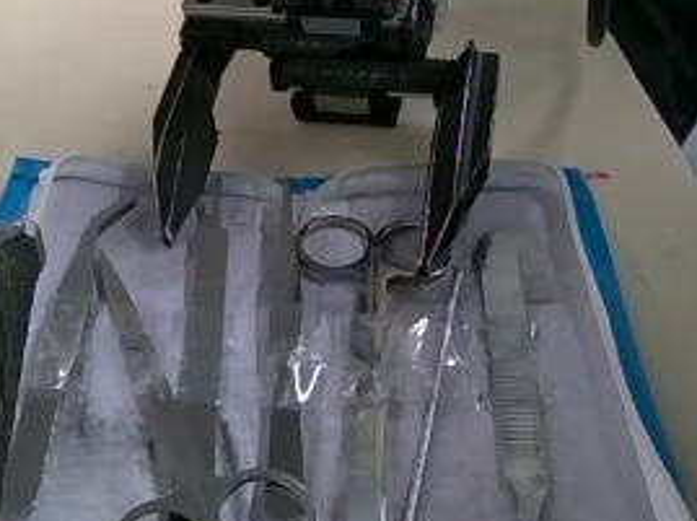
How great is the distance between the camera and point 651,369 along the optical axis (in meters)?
0.263

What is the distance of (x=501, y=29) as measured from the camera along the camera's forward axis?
39.1 cm

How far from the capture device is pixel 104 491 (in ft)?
0.768

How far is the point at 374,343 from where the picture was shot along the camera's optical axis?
27.0cm

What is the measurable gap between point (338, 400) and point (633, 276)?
0.092 m

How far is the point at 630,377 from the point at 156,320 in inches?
4.80

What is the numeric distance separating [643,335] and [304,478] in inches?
3.81

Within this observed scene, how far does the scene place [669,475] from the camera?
0.239 meters

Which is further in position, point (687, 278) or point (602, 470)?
point (687, 278)

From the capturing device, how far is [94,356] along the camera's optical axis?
0.263 metres

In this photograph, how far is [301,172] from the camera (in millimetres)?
329

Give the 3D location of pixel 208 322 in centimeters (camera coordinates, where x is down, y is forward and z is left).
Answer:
(1.6, 27.4, 3.7)

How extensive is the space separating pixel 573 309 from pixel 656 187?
65 millimetres

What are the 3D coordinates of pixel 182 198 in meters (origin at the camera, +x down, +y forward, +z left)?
(-0.018, 0.296, 0.048)

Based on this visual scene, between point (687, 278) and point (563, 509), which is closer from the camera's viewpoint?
point (563, 509)

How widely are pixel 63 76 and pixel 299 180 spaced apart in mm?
113

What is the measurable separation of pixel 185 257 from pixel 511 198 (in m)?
0.099

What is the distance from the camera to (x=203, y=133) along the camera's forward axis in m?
0.309

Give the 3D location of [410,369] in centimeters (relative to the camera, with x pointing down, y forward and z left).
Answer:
(2.7, 26.3, -1.5)

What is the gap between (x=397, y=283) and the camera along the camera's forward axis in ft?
0.936
